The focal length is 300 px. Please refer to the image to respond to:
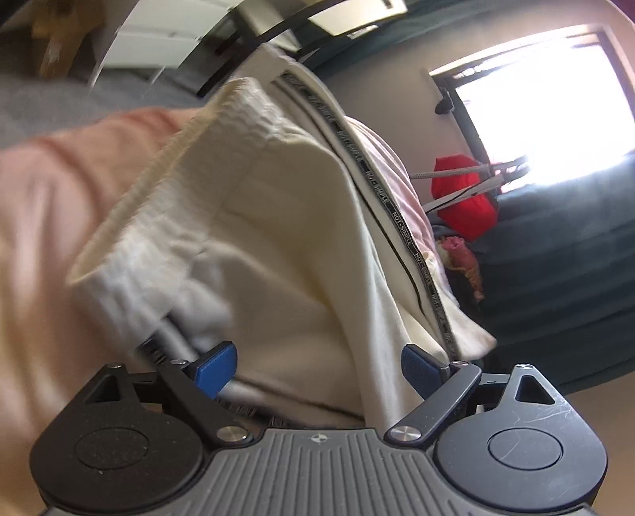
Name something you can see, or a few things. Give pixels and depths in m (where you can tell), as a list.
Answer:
- red bag [471, 217]: 1.226 m
- bright window [555, 99]
- pink sheet [48, 238]
- cream-white garment [277, 222]

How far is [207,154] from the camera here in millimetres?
167

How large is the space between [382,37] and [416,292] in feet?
5.40

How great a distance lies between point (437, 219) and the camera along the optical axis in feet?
4.78

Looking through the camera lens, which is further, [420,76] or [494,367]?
[494,367]

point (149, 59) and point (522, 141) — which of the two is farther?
point (522, 141)

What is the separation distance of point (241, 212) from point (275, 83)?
0.645 feet

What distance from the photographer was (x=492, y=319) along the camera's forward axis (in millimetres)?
1665

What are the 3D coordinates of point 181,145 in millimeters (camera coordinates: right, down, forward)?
(-88, -84, 161)

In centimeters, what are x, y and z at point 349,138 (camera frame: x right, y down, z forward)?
(3.3, -15.6, 30.6)

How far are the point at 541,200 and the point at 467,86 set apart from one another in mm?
788

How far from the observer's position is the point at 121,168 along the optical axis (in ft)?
0.48

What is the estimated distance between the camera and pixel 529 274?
1446 millimetres

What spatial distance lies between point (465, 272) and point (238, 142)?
1.45 metres

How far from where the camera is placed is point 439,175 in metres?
1.13

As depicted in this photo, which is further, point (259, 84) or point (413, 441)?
point (259, 84)

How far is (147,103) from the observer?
83.7 cm

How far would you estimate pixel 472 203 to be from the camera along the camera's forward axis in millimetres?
1192
